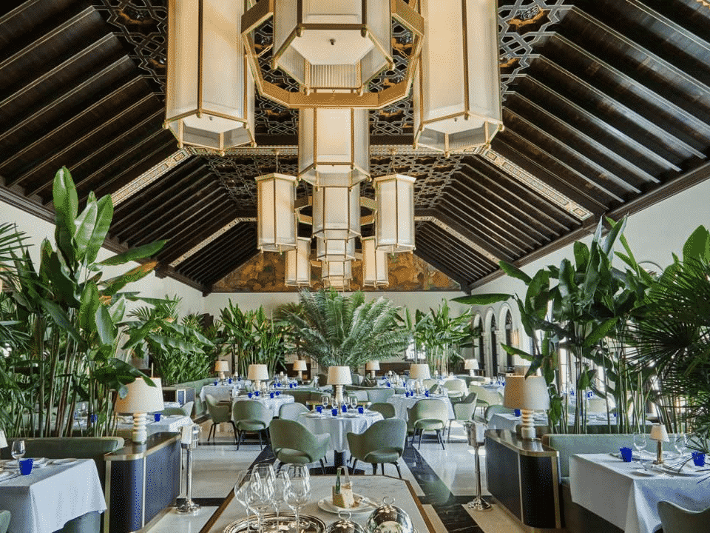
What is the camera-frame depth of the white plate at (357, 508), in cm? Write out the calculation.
Opposite edges: (318, 506), (378, 503)
True size across the line of sight ≈ 23.3 cm
Apparent size = √((378 − 318)² + (506 − 503)²) = 60 px
Focal length ≈ 620 px
Distance = focal length × true size / apparent size = 620 × 23.3 / 60 = 240.8 cm
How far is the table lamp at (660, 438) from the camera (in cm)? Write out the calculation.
Opposite edges: (654, 423), (662, 463)
True size across the line of sight ≈ 27.4 cm
Apparent size = √((662 − 654)² + (463 − 423)²) = 41 px
Distance = focal length × true size / apparent size = 620 × 27.4 / 41 = 414.3 cm
